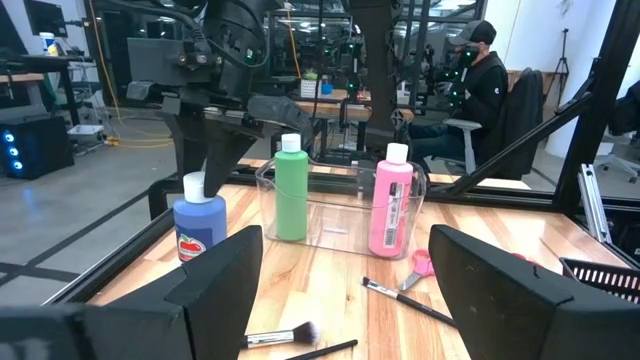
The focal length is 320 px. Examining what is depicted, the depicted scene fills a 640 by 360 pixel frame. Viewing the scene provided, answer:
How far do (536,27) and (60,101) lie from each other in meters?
5.493

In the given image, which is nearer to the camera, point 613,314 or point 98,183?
point 613,314

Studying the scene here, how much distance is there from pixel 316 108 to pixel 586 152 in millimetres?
1402

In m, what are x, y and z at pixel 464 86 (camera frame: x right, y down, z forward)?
(0.832, -0.565, 1.885)

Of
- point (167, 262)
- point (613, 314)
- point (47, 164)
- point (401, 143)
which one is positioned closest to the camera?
point (613, 314)

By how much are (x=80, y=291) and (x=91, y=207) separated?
240.0 cm

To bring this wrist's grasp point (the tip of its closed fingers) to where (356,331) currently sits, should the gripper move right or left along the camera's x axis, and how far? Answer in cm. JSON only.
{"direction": "right", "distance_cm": 2.7}

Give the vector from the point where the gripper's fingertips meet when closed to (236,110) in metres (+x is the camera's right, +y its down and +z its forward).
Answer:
(-0.086, -0.083, 0.177)

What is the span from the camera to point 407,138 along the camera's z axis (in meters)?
0.619

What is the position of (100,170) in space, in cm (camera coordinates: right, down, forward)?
(-206.8, -11.7, 299.1)

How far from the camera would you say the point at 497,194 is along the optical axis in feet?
2.282

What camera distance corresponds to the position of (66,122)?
3071 millimetres

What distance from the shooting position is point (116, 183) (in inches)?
107.82

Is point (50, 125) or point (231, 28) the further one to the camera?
point (50, 125)

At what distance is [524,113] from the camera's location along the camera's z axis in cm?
165.5

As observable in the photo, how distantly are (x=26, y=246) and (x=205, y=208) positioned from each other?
222.7 cm

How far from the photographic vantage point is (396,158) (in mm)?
442

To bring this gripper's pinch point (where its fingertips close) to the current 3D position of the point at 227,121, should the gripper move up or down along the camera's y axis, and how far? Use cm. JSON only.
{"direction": "up", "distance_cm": 7.2}

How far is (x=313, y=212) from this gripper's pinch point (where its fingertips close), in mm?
383

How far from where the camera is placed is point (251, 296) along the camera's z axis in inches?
3.63

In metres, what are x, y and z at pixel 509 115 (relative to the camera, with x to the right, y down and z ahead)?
(1.018, -0.368, 1.748)

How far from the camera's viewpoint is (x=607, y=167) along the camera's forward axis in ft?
11.576

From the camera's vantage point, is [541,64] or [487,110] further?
[541,64]

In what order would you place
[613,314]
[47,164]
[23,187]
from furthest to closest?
1. [47,164]
2. [23,187]
3. [613,314]

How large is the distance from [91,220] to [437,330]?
245.9 cm

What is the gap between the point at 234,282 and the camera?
0.078m

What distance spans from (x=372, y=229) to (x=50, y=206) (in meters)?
2.742
